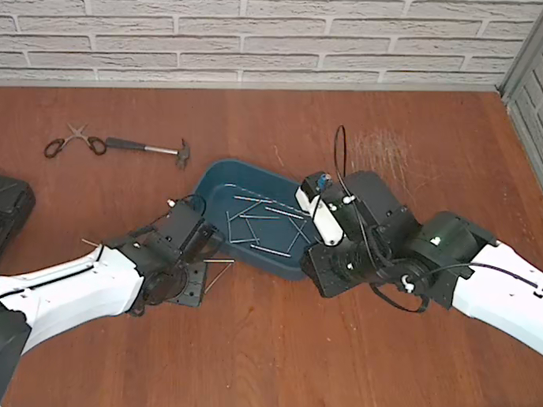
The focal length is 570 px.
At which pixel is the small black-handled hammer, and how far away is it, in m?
(182, 154), 1.103 m
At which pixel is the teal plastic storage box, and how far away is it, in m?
(262, 218), 1.022 m
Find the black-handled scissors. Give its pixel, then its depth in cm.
(54, 148), 112.0 cm
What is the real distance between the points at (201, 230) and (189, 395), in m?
0.279
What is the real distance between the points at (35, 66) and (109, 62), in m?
0.163
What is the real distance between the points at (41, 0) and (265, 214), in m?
0.596
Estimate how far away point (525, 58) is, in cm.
118.3
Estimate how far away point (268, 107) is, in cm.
120.1
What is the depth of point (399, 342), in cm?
88.9
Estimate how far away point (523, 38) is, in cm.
116.9
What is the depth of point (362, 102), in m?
1.218
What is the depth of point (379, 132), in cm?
116.0
